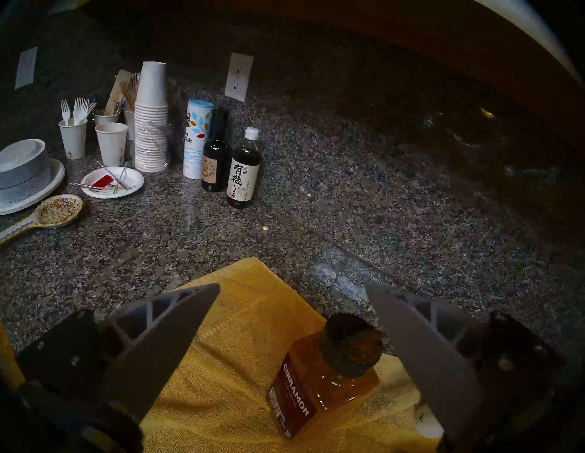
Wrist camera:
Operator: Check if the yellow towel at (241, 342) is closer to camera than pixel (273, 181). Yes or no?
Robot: Yes.
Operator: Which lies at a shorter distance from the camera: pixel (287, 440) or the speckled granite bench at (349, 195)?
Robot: Pixel (287, 440) is nearer the lens.
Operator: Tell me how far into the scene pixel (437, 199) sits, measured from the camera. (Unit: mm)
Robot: 430 millimetres or so.
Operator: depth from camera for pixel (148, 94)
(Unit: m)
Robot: Depth: 0.483 metres.
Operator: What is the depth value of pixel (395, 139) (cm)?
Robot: About 42.3 centimetres.
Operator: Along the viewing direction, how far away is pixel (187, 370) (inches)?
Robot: Its depth is about 10.4 inches.
